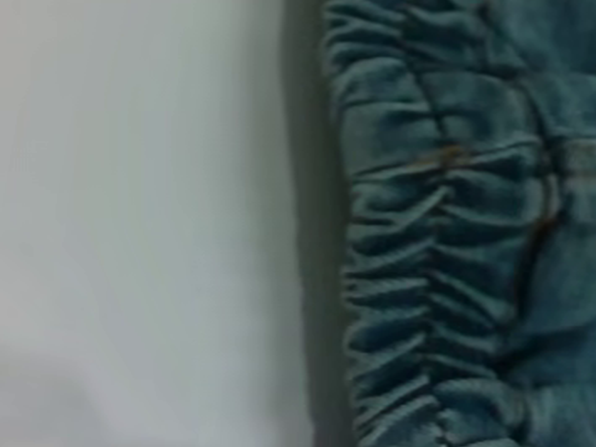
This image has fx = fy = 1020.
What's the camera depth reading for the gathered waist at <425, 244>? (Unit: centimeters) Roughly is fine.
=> 22 centimeters
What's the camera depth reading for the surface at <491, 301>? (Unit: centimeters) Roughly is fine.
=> 23 centimeters
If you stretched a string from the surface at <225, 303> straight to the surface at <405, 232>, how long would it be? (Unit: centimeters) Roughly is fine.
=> 4 centimeters
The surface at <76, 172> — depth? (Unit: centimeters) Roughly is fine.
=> 20 centimeters
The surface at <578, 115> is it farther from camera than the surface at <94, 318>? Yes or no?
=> yes
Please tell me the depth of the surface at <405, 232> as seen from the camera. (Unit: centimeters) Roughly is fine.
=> 22 centimeters
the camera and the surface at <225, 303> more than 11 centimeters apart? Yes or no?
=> yes
